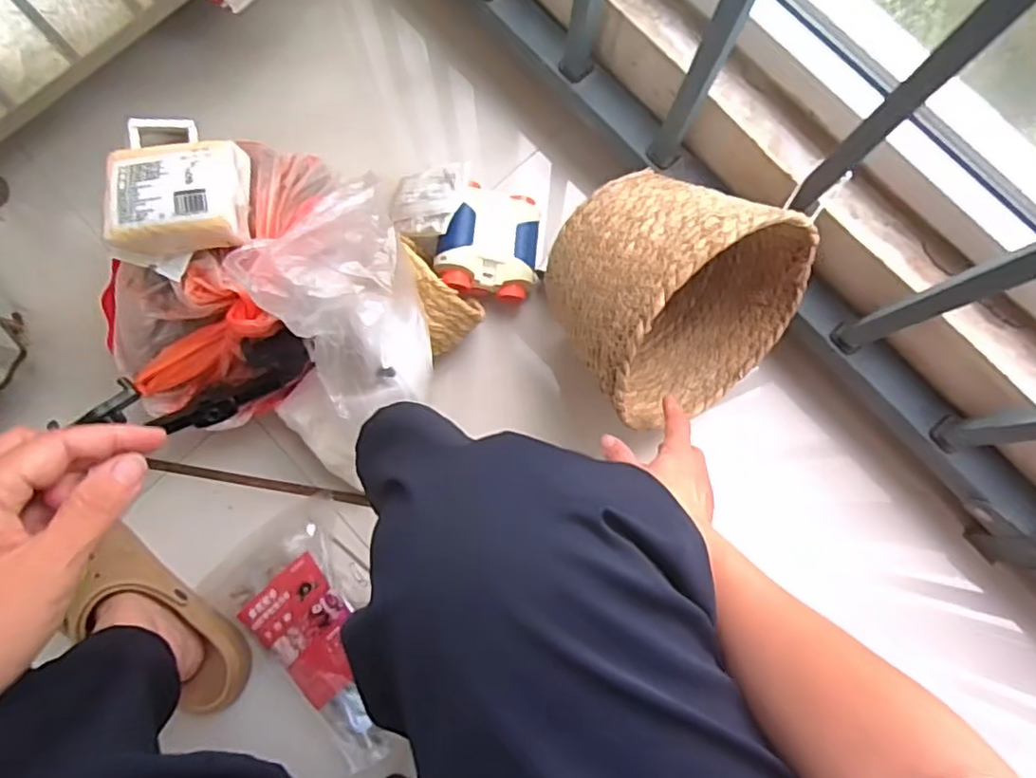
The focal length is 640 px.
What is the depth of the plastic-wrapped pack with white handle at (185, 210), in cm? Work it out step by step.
Edge pixels: (176, 119), (176, 281)
Physical span ≈ 14.4 cm
Apparent span = 281 - 119 = 162 px
Depth = focal length * physical span / apparent span = 640 * 14.4 / 162 = 56.9 cm
